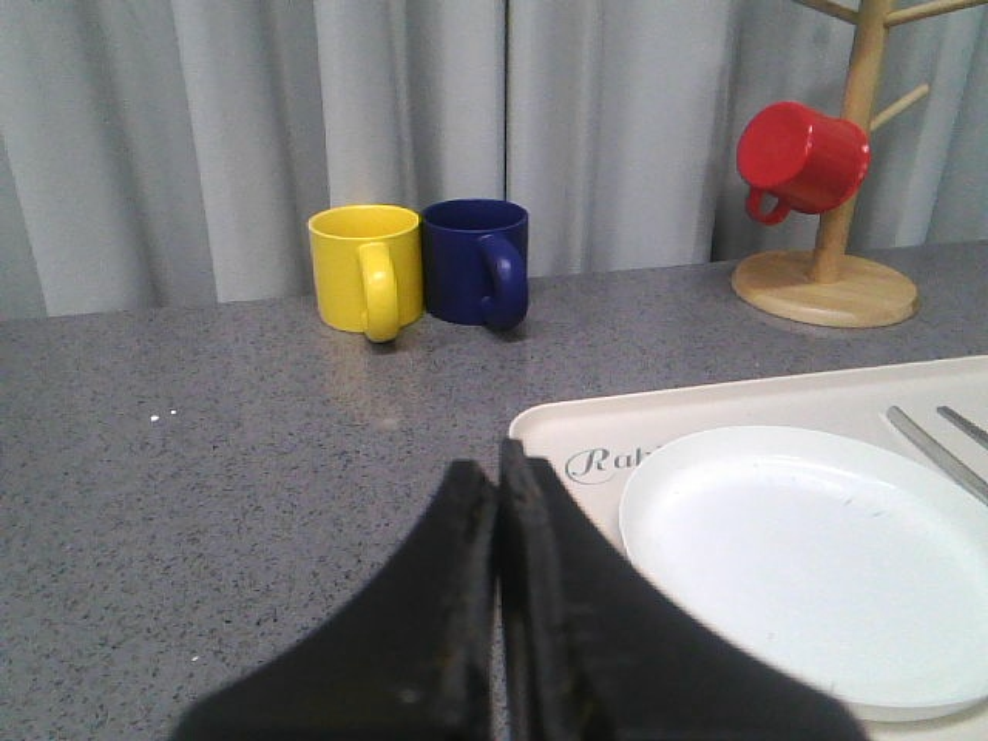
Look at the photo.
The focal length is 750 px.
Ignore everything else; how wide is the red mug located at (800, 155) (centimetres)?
Something like 9 cm.
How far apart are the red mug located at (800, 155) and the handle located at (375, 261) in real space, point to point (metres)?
~0.31 m
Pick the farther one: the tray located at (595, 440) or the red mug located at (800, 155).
That's the red mug.
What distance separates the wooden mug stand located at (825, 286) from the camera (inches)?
25 in from the camera.
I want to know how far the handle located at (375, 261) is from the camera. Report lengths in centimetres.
Maybe 55 cm.
